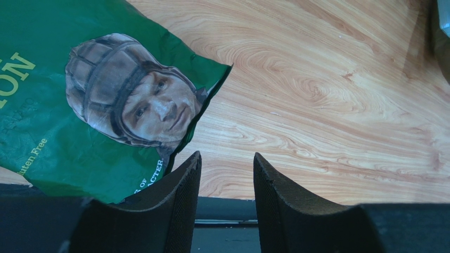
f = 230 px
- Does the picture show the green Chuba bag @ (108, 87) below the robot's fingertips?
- No.
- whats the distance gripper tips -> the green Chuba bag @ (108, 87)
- Looks like 3.6 inches.
